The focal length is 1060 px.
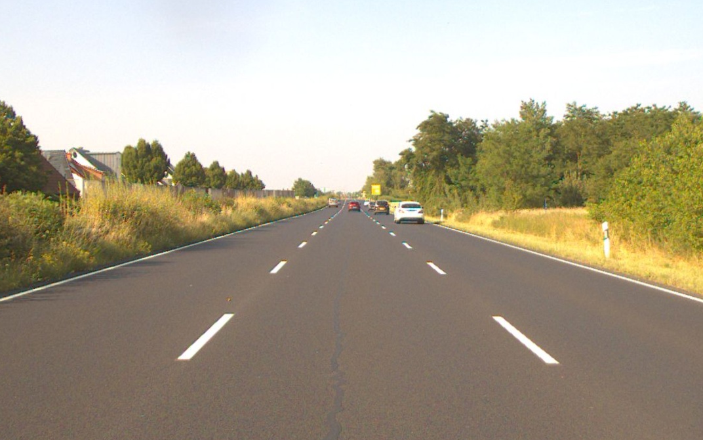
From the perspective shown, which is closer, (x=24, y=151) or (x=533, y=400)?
(x=533, y=400)

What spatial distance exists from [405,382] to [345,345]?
2.37m

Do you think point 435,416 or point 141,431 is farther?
point 435,416

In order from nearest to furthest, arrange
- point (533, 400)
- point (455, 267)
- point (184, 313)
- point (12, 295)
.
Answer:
point (533, 400) → point (184, 313) → point (12, 295) → point (455, 267)

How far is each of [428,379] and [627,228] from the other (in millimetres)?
34383

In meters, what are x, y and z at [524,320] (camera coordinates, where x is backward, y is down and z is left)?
(-13.50, 1.22, -2.21)

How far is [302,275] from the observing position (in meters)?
21.2

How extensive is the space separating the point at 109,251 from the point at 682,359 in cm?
1756

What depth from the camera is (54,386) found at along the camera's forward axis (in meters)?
8.84

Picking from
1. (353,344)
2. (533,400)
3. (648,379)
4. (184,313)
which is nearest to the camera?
(533,400)

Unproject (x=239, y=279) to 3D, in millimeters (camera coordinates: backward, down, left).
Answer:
(-20091, 1068, 2103)

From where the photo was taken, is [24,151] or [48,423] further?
[24,151]

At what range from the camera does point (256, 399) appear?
26.8ft

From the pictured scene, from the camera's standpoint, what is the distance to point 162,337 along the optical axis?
1200 centimetres

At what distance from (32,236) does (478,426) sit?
50.9 feet

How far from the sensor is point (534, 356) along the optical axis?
10.4 m

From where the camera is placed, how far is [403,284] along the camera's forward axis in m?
19.0

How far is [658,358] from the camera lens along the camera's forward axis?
412 inches

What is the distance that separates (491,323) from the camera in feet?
43.1

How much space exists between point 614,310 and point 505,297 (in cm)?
223

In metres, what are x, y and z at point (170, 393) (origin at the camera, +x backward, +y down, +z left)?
(-8.44, 1.30, 1.42)

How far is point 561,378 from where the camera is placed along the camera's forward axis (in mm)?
9267

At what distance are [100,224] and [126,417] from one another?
21418mm
